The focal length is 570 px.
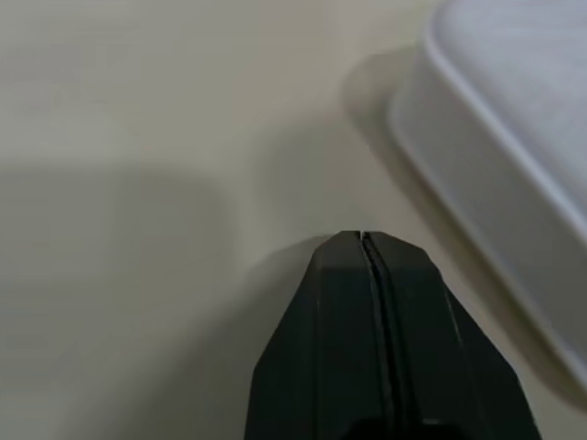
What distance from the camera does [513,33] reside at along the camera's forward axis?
92mm

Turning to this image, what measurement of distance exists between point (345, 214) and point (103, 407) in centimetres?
5.3

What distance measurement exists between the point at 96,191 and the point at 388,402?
0.230ft

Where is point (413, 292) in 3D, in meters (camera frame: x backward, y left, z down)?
(-0.071, -0.015, 0.009)

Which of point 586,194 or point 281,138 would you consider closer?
point 586,194

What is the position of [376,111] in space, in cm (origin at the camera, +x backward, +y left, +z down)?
(-12.1, -1.8, -2.3)

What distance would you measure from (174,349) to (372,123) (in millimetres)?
61

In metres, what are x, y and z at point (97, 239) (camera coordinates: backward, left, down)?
(-0.102, 0.035, 0.004)

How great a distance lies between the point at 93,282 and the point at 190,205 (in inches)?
0.86

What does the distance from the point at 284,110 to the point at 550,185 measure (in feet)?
0.192

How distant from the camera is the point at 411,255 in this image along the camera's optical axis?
0.254ft

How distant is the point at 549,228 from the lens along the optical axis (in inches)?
3.23

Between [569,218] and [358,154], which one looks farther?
[358,154]

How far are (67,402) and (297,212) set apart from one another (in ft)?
0.163

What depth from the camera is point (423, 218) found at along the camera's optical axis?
0.355 feet

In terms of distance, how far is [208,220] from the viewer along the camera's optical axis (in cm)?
10.5

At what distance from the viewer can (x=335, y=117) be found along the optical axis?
11.9 cm

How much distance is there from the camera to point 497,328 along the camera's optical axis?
0.093 meters

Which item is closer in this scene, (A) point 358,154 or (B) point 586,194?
(B) point 586,194

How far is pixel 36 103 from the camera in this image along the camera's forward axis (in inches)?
4.56

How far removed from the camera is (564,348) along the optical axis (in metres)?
0.090
